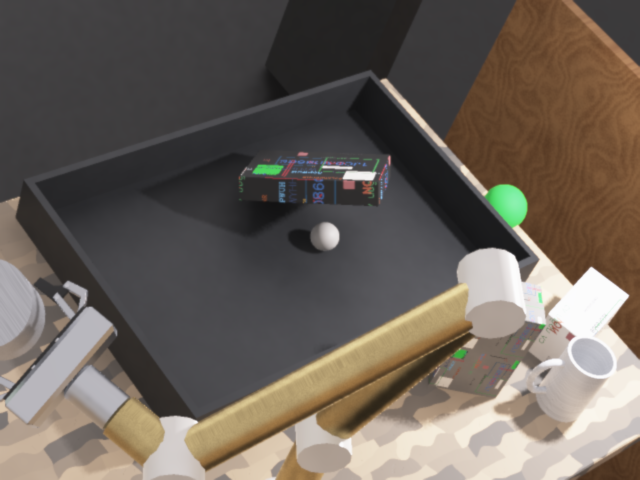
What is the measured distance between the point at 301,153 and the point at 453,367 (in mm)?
387

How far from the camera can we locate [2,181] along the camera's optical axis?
3.163 metres

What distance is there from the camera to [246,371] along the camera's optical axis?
1835 mm

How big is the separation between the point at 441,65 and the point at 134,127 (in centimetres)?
93.7

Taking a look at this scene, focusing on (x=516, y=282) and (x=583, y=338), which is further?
(x=583, y=338)

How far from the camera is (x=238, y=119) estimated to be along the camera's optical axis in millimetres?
2031

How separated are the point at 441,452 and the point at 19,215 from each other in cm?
62.7

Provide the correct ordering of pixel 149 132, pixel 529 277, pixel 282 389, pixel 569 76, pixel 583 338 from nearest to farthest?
pixel 282 389
pixel 583 338
pixel 529 277
pixel 569 76
pixel 149 132

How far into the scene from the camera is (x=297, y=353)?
187.9 centimetres

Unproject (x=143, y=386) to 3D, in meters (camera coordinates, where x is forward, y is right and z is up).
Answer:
(1.755, -0.215, -0.179)

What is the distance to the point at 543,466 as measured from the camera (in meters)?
1.884

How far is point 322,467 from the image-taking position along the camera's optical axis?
1.567 metres

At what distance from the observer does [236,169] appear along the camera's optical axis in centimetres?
206.3

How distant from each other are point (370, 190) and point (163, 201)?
29.1 centimetres

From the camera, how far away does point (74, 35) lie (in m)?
3.534

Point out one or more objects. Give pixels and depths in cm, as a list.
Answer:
- box [578, 315]: 196.6 cm
- mug [573, 378]: 188.2 cm

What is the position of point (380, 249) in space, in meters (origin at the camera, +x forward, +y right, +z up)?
(2.046, 0.086, -0.014)

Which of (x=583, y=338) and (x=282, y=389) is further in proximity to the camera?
(x=583, y=338)
